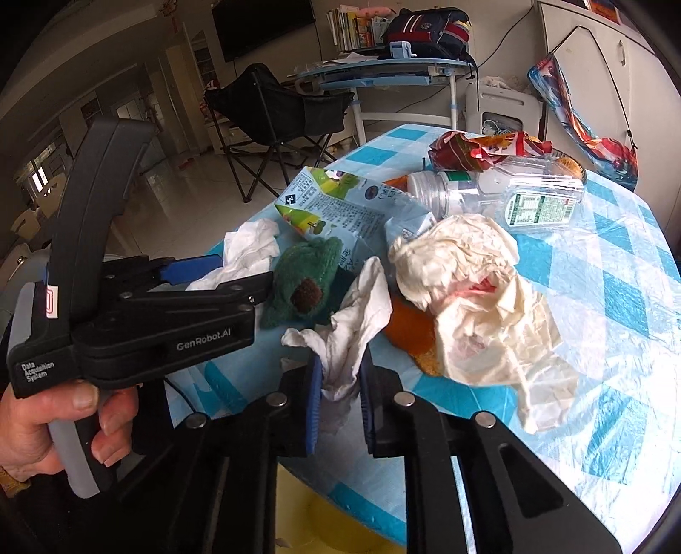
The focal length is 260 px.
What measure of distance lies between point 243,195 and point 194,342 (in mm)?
1328

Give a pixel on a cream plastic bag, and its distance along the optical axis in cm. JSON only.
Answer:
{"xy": [476, 298], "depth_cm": 9.6}

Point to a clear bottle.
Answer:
(510, 191)

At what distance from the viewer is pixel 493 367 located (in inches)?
3.40

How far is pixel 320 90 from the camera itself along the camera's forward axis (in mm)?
1199

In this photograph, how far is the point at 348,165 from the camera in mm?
308

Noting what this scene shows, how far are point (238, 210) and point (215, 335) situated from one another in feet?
4.205

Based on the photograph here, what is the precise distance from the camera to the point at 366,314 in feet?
0.354

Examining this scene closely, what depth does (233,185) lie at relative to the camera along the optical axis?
4.905 feet

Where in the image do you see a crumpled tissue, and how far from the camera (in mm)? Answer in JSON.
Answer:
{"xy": [353, 320], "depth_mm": 109}

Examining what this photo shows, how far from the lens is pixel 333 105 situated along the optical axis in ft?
2.812

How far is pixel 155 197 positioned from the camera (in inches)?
78.37

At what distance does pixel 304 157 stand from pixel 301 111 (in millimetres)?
640

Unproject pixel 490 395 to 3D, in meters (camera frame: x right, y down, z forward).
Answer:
(0.074, 0.054, 0.105)

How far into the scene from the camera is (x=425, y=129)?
377 millimetres

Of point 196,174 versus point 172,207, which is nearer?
point 172,207

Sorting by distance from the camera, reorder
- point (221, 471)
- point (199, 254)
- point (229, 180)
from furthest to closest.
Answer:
point (229, 180), point (199, 254), point (221, 471)

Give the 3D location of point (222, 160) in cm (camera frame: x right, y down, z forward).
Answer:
(-108.8, -116.1, 204.1)

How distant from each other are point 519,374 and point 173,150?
4.663m
